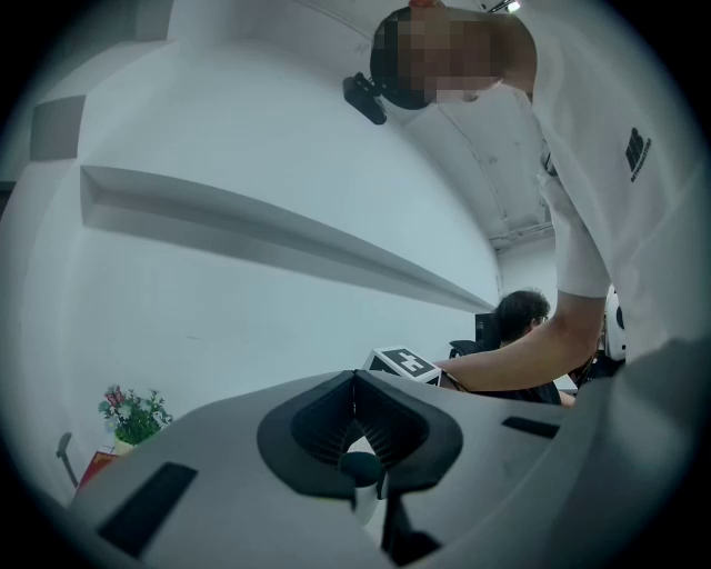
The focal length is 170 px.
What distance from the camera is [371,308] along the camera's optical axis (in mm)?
857

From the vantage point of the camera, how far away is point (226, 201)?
44.1cm

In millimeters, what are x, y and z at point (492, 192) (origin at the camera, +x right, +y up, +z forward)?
(2243, 1523, 2120)

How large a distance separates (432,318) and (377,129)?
5.155 ft

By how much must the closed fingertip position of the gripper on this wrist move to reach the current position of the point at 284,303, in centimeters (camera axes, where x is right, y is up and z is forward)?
(-28.0, -2.0, 49.1)

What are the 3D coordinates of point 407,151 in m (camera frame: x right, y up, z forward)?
(0.460, 1.227, 1.274)

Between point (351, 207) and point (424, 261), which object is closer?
point (351, 207)

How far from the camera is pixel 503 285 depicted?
11.510 feet

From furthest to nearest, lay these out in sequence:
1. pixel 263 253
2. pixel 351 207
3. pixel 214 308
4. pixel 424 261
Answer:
1. pixel 424 261
2. pixel 351 207
3. pixel 263 253
4. pixel 214 308

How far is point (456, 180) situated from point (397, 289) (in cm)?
231.3

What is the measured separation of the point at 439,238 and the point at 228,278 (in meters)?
1.381

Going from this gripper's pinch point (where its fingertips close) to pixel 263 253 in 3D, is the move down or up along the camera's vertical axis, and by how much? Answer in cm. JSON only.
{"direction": "up", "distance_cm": 17.0}

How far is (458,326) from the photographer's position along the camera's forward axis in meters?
1.570

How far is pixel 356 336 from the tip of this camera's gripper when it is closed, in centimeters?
68.7

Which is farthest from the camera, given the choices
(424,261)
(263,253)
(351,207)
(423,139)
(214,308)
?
(423,139)

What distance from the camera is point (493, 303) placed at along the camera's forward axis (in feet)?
8.048

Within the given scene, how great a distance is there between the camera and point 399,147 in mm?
1201

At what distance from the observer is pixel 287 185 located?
20.83 inches

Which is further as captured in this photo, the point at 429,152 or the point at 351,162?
the point at 429,152

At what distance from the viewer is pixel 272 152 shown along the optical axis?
50.9 centimetres

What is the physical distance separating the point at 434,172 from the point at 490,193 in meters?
1.463

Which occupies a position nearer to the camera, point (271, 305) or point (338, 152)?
point (271, 305)

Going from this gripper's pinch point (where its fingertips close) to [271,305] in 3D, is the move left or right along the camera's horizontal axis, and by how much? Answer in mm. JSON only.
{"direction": "left", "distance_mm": 320}

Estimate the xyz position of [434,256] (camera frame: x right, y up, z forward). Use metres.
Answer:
(0.552, 0.202, 1.120)

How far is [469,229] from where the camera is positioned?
206.6 centimetres

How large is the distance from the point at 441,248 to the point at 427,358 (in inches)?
33.53

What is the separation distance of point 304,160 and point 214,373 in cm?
87.4
